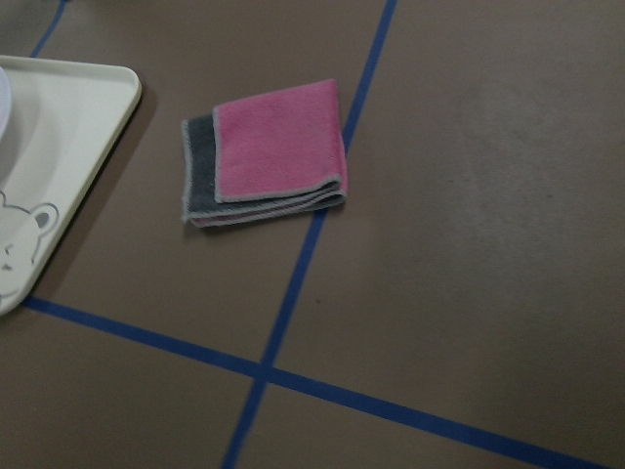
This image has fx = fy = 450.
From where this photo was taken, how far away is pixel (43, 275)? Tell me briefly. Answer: Roughly 38.4 cm from the viewpoint.
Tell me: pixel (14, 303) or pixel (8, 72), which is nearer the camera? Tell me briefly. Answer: Going with pixel (14, 303).
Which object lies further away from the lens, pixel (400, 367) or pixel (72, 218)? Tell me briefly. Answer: It's pixel (72, 218).
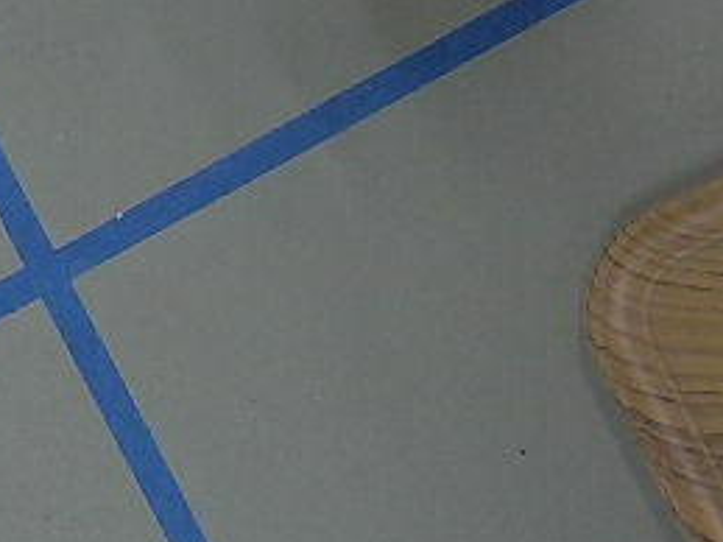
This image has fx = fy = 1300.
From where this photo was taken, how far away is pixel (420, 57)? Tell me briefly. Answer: Roughly 37.5 cm from the viewpoint.
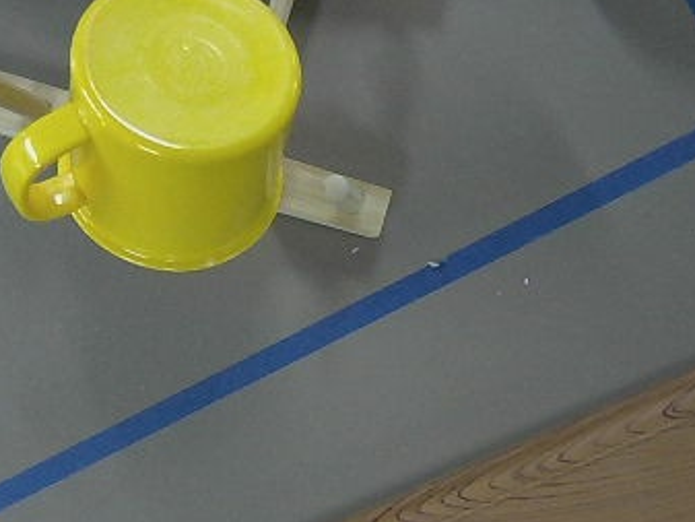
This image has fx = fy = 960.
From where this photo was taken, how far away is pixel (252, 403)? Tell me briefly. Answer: Roughly 37.5 cm from the viewpoint.
